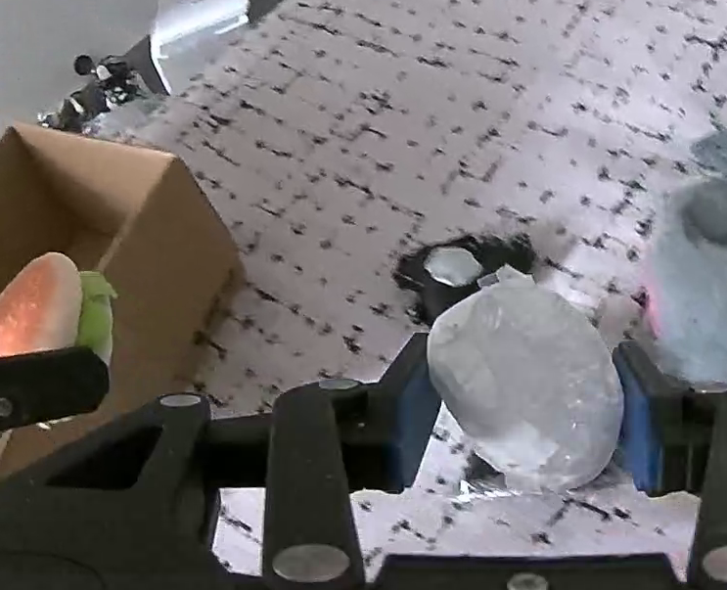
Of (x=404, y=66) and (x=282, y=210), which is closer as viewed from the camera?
(x=282, y=210)

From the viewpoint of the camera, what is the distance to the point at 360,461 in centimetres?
10.0

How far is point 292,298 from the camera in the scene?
0.405 meters

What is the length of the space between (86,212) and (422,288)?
23.5 centimetres

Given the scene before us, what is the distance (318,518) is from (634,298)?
0.296 metres

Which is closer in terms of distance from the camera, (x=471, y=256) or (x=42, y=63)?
(x=471, y=256)

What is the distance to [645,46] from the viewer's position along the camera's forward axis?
1.384ft

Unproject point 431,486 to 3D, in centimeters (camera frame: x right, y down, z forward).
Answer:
(2.7, 8.4, 31.3)

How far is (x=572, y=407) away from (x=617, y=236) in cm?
26.0

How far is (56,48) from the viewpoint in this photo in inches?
52.48

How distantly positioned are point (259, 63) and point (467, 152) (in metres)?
0.198

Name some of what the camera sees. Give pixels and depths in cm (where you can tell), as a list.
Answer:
- hamburger (52,306): 20.0 cm
- pale grey-white wrapped soft ball (526,389): 12.2 cm
- box (115,238)

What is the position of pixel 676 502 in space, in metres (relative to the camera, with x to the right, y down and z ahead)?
(0.116, 0.084, 0.257)

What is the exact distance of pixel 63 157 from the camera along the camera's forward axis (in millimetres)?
411

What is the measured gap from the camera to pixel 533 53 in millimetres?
454

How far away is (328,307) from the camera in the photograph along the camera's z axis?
39.3cm

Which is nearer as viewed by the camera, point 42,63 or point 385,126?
point 385,126

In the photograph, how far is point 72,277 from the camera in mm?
208
